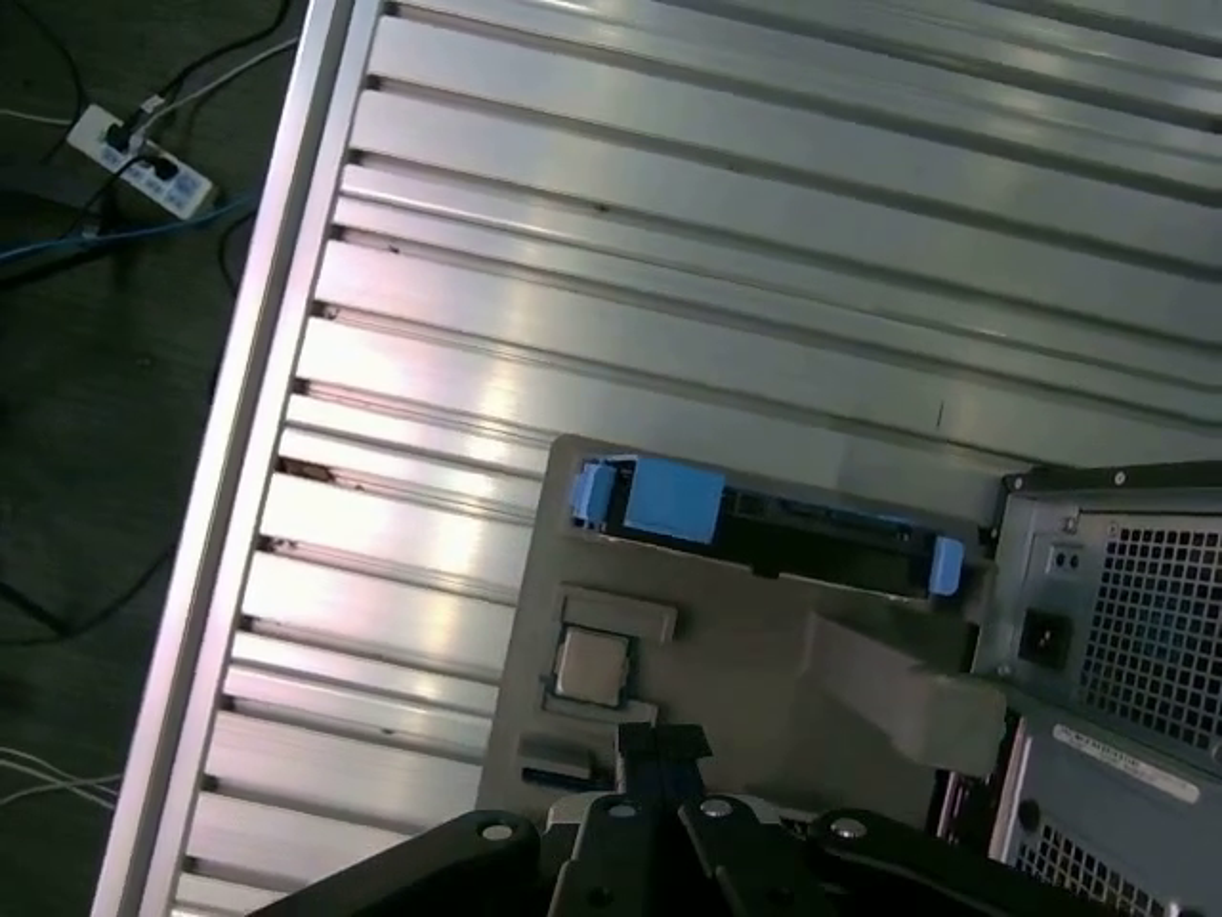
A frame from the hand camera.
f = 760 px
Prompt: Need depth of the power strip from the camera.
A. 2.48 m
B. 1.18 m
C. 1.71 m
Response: B. 1.18 m

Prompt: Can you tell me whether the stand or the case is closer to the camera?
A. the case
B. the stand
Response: A. the case

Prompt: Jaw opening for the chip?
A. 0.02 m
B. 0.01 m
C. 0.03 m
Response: C. 0.03 m

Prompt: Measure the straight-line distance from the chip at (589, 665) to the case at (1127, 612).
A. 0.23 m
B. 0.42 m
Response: A. 0.23 m

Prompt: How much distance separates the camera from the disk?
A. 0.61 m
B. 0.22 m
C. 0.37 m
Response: B. 0.22 m

